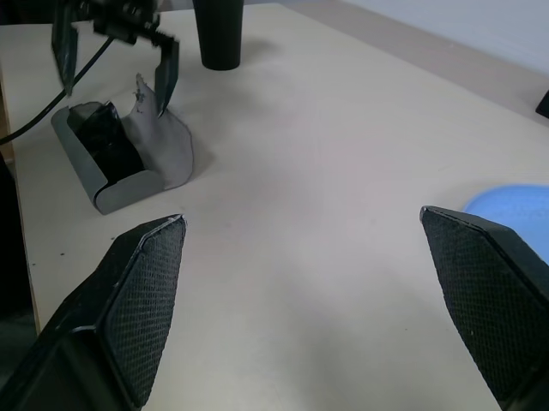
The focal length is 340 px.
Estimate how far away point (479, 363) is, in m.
0.07
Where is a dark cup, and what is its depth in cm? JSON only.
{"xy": [222, 33], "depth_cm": 48.1}
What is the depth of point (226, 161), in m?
0.36
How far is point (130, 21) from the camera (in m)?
0.30
